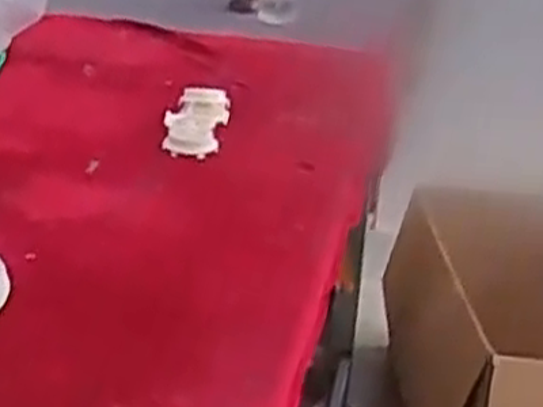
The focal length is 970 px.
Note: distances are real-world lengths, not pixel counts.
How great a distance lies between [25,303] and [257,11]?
1456 millimetres

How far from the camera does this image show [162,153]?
1082mm

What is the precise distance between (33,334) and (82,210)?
21.6 centimetres

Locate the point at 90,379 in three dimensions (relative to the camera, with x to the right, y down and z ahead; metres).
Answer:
(-0.118, 0.114, 0.624)

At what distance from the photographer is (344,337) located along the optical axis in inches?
70.98

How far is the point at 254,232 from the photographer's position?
916 millimetres

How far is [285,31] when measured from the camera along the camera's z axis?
204.5 cm

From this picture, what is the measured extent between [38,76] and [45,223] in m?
0.61

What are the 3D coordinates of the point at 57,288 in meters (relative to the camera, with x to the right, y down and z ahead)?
(-0.168, 0.067, 0.751)

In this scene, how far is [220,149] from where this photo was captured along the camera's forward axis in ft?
3.64

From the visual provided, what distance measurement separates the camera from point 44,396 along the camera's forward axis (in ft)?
2.00

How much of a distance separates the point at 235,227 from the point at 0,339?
29.8cm

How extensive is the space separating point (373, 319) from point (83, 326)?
2181 millimetres

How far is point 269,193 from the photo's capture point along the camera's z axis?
3.632 feet

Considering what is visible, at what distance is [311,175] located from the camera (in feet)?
3.54

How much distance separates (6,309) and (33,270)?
0.217ft

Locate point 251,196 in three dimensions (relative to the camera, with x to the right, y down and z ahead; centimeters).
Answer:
(-2.2, -0.8, 106.5)

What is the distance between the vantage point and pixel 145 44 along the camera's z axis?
1504mm
